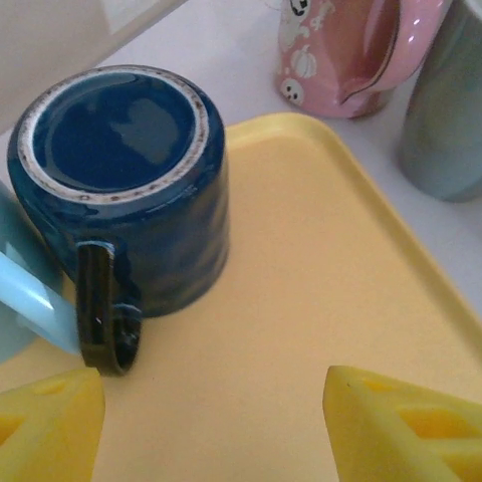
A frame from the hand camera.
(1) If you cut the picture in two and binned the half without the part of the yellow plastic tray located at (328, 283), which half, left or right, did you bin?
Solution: Left.
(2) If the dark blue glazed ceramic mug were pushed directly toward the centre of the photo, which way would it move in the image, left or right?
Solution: Right.
